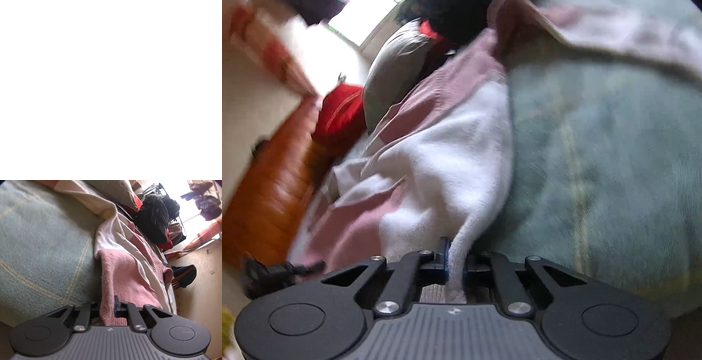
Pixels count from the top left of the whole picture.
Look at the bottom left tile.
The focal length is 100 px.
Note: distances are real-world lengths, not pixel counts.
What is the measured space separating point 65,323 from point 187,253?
2435mm

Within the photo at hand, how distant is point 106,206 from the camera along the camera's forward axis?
0.23m

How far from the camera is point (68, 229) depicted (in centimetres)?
15.8

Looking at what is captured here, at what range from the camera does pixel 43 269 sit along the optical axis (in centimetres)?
10.3

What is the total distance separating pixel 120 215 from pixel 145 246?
0.526 ft

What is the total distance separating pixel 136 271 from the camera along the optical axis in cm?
21.9

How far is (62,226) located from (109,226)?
134 millimetres

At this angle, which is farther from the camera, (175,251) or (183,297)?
(175,251)

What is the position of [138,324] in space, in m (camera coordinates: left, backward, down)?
(-0.020, -0.063, 0.035)

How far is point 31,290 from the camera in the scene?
3.32 inches

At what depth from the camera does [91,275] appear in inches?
6.23

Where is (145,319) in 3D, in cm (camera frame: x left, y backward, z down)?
(-3.1, -8.1, 4.0)

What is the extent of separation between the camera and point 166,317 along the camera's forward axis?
71 millimetres

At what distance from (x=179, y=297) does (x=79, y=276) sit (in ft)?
6.40

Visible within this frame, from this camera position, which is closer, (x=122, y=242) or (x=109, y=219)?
(x=109, y=219)

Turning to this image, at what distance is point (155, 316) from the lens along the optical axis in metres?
0.07

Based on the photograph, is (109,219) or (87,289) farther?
(109,219)

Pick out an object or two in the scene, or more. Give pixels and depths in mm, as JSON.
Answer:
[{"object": "black bag", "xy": [152, 221], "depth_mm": 597}, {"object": "pink-and-white knit sweater", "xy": [122, 268], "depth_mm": 184}]
